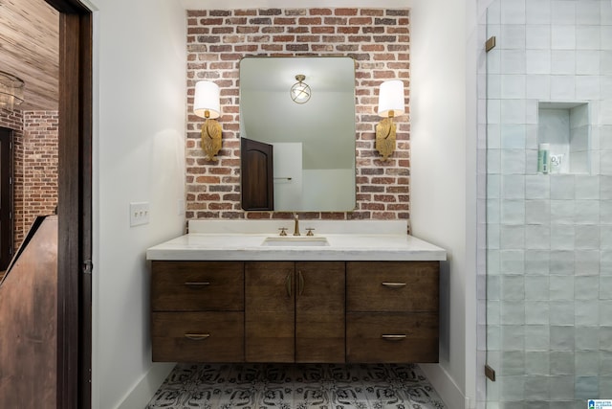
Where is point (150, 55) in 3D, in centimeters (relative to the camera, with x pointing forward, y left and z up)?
(189, 95, 91)

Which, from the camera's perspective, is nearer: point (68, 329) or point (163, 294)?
point (68, 329)

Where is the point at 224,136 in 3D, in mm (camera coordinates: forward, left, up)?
(2504, 658, 547)

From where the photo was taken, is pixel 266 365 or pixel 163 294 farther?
pixel 266 365

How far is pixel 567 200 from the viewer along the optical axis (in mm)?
1361

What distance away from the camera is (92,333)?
1.38 meters

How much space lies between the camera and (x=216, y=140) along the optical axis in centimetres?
246

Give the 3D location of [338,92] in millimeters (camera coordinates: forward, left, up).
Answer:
(2453, -253, 883)

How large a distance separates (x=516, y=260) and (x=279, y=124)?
5.87 ft

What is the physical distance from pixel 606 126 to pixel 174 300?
7.18ft

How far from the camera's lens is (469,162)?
5.24 ft

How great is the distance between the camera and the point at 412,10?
2404 millimetres

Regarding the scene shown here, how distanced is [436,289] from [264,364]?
4.30 feet

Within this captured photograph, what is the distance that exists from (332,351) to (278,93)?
1.88 m

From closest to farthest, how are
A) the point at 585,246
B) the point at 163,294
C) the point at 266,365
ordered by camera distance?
the point at 585,246 → the point at 163,294 → the point at 266,365

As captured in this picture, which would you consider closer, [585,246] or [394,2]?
[585,246]

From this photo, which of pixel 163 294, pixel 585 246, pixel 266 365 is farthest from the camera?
pixel 266 365

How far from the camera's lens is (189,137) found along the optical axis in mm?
2508

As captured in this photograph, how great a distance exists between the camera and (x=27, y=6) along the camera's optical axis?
160 cm

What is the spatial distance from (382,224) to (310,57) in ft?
4.71

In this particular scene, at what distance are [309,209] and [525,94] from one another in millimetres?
1523

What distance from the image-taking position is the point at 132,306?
1696 mm

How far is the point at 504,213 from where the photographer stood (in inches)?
60.0
